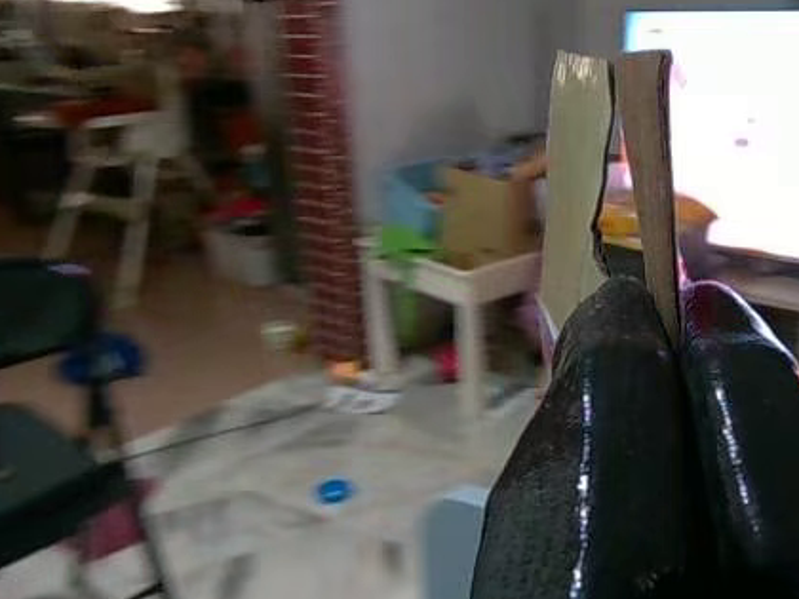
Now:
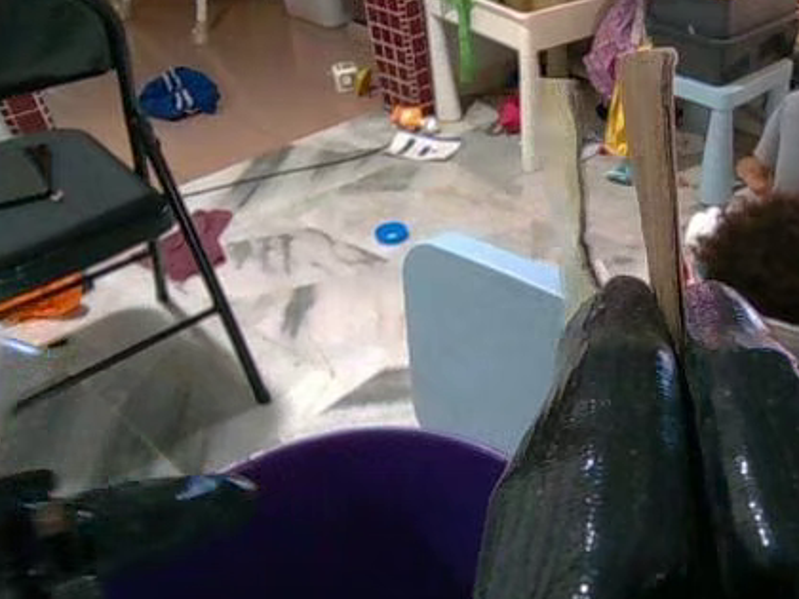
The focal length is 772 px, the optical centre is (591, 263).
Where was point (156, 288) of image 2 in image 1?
[69, 573]
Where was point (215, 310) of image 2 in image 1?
[154, 589]
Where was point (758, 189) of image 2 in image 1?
hidden
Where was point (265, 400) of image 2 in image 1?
out of view
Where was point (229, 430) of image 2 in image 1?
out of view
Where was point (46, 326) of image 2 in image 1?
out of view
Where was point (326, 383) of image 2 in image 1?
out of view
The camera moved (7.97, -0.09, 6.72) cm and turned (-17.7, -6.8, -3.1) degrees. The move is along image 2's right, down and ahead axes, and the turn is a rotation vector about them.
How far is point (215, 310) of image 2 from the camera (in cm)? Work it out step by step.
In image 1: (154, 589)
Lens distortion: small
Without the rotation = (154, 589) rotated by (17.7, 6.8, 3.1) degrees = (284, 305)
Shift in x = 284 - 215 = 69 px
Pixels from centre = 284 - 591 = -307 px
Depth = (focal length * move right - pixels from centre * move ahead) / shift = (772 * 7.97 - (-307) * 6.72) / 69 = (6152.84 - (-2063.04)) / 69 = 8215.88 / 69 = 119.1 cm
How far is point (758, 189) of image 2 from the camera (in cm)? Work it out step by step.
In image 1: hidden, so can't triangulate
Depth ≈ 141.5 cm
